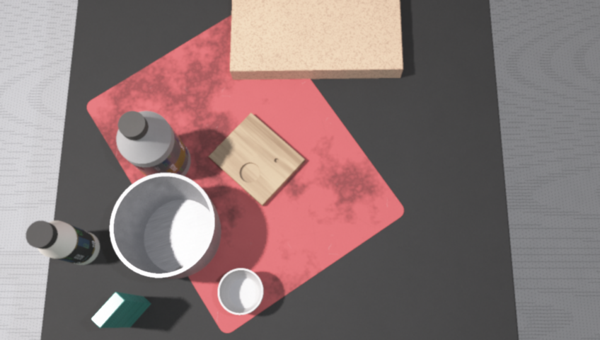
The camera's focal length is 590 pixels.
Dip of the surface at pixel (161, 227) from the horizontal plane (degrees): 0
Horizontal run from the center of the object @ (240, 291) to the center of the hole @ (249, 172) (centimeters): 15.4
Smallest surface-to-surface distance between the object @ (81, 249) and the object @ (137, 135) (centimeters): 10.1
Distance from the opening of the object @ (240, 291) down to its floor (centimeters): 3.8
